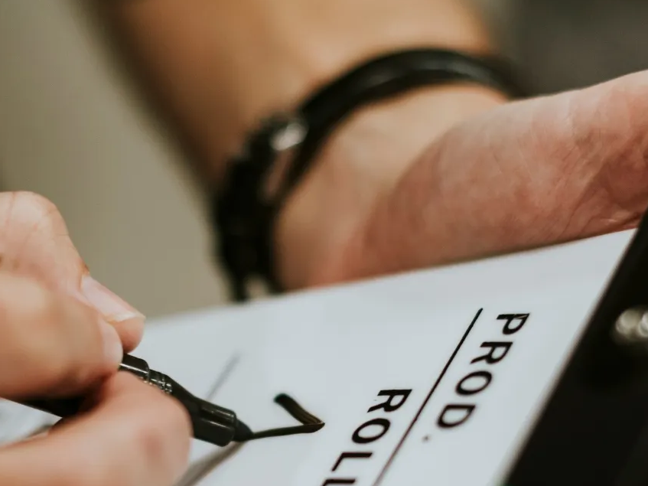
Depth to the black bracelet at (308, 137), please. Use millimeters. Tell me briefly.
The depth is 314 mm.
